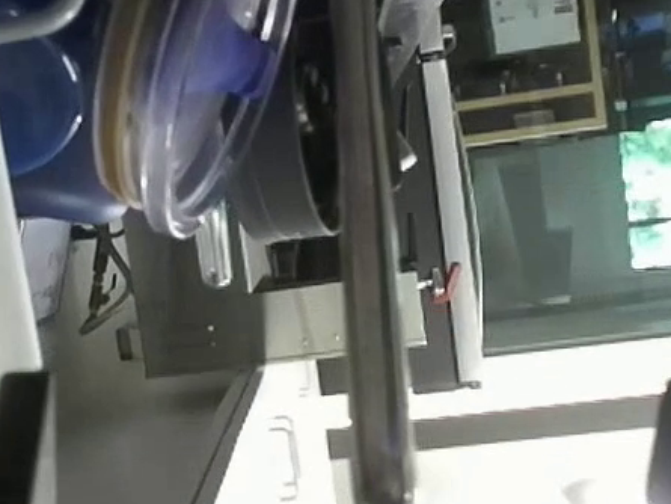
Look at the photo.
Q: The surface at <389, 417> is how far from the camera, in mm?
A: It's about 176 millimeters away.
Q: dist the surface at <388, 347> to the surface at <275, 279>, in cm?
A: ~162.0 centimeters
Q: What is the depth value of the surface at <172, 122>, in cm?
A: The camera is 23.7 centimeters from the surface at <172, 122>.
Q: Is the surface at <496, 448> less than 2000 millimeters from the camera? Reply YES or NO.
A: NO
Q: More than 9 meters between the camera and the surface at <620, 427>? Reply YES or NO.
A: NO
